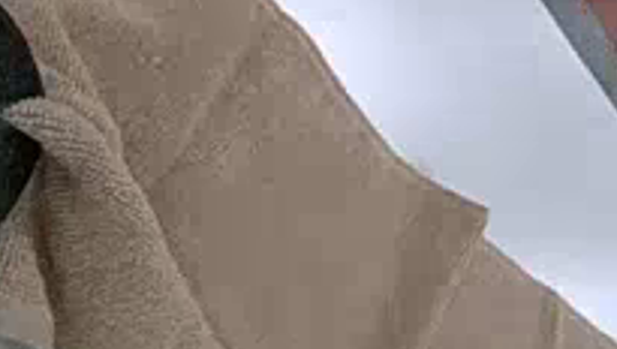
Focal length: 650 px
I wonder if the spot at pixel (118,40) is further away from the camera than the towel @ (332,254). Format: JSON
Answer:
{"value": false}
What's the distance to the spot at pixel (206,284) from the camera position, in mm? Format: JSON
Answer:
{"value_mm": 307}
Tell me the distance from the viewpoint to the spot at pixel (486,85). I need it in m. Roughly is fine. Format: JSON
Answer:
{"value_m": 0.49}
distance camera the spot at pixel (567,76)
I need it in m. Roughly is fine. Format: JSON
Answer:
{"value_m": 0.59}
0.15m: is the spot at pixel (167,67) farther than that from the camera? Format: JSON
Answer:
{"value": true}
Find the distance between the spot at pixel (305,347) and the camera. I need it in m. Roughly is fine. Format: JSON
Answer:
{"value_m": 0.35}
